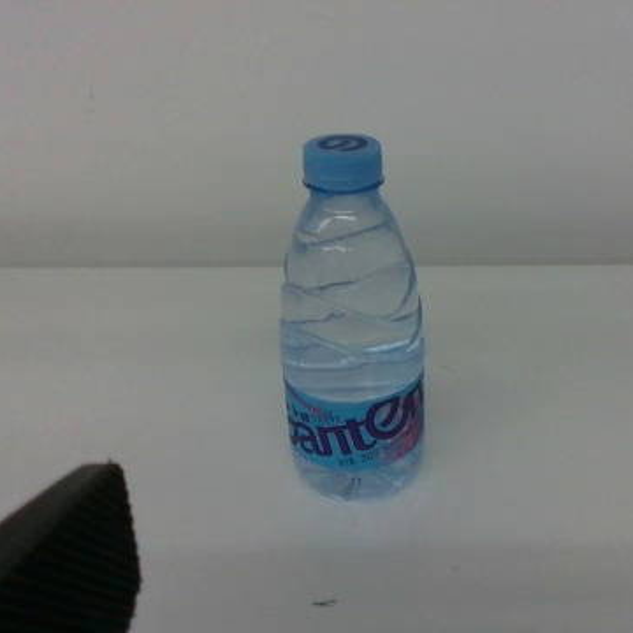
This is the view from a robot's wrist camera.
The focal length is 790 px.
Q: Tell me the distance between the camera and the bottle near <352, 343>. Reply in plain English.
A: In camera coordinates, the bottle near <352, 343> has a depth of 318 mm.
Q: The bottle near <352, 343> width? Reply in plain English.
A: The breadth of the bottle near <352, 343> is about 58 mm.
